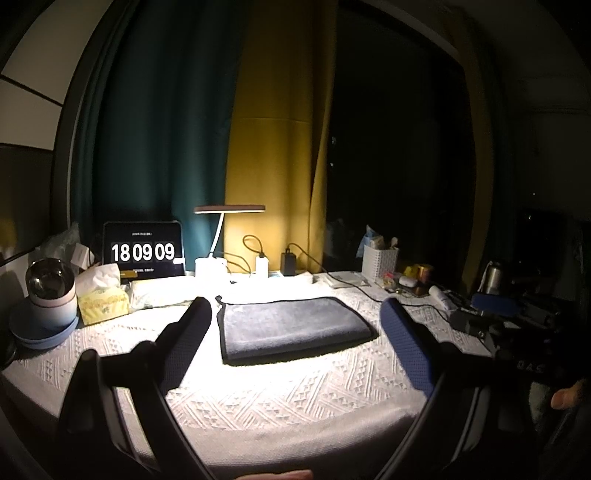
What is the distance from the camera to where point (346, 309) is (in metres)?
0.512

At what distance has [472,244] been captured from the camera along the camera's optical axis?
0.936 m

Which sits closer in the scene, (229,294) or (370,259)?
(229,294)

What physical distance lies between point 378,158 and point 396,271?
44.1 cm

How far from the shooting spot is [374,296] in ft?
2.047

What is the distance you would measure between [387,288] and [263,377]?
497mm

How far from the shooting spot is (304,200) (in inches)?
27.17

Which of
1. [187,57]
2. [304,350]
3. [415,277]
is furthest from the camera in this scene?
[415,277]

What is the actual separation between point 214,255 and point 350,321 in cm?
44.5

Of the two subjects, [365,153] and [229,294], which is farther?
[365,153]

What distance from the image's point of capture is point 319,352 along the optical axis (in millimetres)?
372

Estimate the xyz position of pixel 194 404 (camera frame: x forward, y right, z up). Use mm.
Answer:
(219, -133, -222)

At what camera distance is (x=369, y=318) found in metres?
0.500

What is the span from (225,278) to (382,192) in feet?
2.124

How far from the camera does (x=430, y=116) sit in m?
0.876

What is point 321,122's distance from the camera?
1.984 ft

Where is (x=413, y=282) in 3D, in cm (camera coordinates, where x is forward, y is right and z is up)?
(65.3, 38.8, -14.3)
